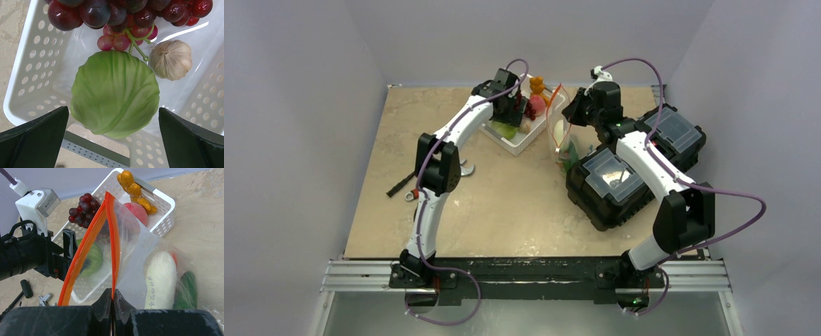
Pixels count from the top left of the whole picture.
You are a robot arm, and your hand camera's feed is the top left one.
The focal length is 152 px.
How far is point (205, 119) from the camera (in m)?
0.171
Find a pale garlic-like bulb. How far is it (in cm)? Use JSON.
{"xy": [172, 59], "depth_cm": 16.7}
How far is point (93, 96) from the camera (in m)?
0.140
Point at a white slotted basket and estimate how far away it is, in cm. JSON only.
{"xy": [33, 69], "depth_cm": 16.1}
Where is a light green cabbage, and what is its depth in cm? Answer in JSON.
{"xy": [116, 96], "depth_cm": 13.8}
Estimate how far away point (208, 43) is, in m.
0.200
